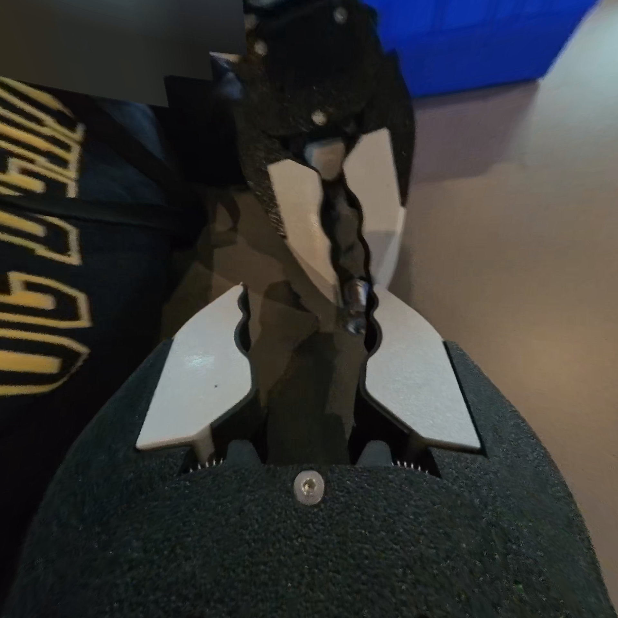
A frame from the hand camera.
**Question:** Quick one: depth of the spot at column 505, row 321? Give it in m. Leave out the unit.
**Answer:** 0.162

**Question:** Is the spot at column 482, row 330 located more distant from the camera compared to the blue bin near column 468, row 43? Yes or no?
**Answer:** no

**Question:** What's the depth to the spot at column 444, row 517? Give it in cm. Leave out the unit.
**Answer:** 4.4

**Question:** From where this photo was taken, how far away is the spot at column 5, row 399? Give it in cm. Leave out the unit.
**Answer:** 8.2

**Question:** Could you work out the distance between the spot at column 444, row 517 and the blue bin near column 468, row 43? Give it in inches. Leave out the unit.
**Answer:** 14.4

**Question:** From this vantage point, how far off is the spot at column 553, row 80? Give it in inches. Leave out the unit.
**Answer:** 10.7

